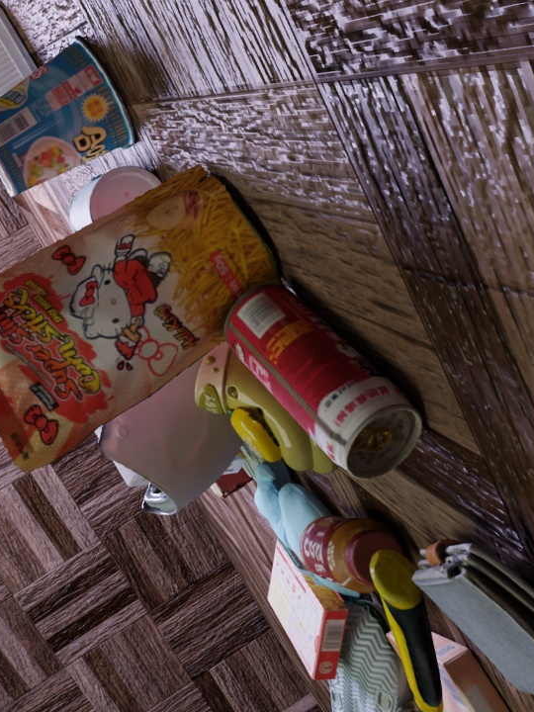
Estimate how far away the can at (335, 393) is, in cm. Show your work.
Endpoints: (239, 298), (403, 462)
Physical size ≈ 13.5 cm
Apparent size = √((403 - 239)² + (462 - 298)²) = 232 px
Focal length ≈ 910 px
Distance = focal length · physical size / apparent size = 910 · 13.5 / 232 = 53.0 cm
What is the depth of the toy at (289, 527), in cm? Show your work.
Endpoints: (260, 462), (355, 597)
Physical size ≈ 16.5 cm
Apparent size = √((355 - 260)² + (597 - 462)²) = 165 px
Distance = focal length · physical size / apparent size = 910 · 16.5 / 165 = 91.0 cm
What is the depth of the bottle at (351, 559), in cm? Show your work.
Endpoints: (300, 554), (402, 554)
Physical size ≈ 8.4 cm
Apparent size = 402 - 300 = 102 px
Distance = focal length · physical size / apparent size = 910 · 8.4 / 102 = 74.9 cm
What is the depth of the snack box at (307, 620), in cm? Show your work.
Endpoints: (275, 546), (338, 662)
Physical size ≈ 13.6 cm
Apparent size = √((338 - 275)² + (662 - 546)²) = 132 px
Distance = focal length · physical size / apparent size = 910 · 13.6 / 132 = 93.8 cm
